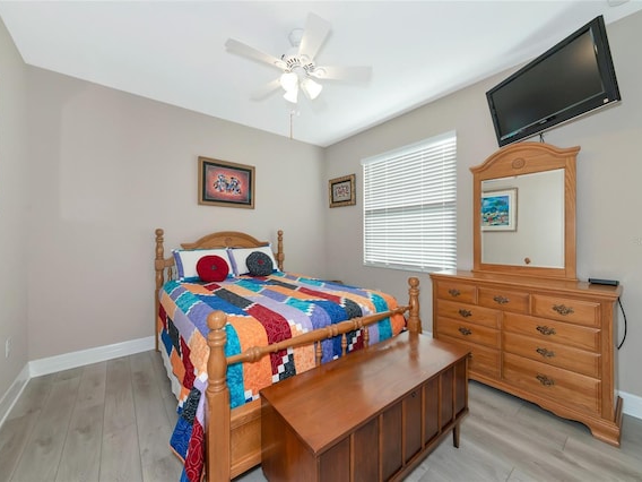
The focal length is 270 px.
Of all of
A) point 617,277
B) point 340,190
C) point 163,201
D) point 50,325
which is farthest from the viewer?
point 340,190

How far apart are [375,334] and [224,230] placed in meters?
2.39

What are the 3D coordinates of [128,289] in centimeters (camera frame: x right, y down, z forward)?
(-204, 50, 277)

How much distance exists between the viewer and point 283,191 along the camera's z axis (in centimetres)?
401

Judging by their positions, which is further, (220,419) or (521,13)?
(521,13)

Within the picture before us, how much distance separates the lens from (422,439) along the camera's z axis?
1.37 metres

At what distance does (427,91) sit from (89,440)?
3.91m

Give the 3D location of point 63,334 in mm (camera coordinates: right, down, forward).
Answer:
(-2397, 866, 2425)

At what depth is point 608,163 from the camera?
2.01 meters

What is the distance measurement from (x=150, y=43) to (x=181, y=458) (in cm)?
276

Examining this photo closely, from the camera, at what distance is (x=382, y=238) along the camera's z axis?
12.1ft

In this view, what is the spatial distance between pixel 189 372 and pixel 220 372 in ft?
1.27

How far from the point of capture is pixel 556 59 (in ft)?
6.23

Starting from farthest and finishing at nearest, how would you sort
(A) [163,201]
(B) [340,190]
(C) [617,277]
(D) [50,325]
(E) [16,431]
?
(B) [340,190] → (A) [163,201] → (D) [50,325] → (C) [617,277] → (E) [16,431]

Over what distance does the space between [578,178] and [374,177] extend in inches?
81.4

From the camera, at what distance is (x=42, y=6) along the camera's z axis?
1.73 metres

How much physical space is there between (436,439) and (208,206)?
10.2ft

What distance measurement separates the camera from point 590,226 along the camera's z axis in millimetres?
2081

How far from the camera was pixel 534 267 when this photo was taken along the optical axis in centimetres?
225

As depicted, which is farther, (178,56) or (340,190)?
(340,190)

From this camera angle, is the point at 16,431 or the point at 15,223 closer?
the point at 16,431

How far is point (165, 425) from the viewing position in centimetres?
171

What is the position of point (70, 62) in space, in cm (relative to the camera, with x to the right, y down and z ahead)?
(-220, -156, 229)
